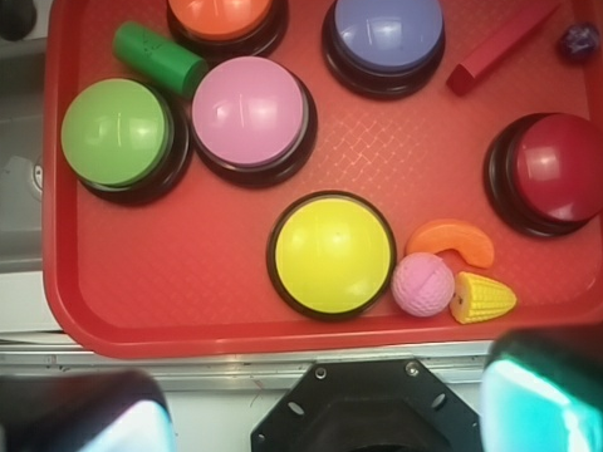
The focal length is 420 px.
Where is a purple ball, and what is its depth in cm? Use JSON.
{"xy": [581, 42], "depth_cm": 28.0}
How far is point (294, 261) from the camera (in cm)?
25.7
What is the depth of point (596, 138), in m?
0.265
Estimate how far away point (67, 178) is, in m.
0.285
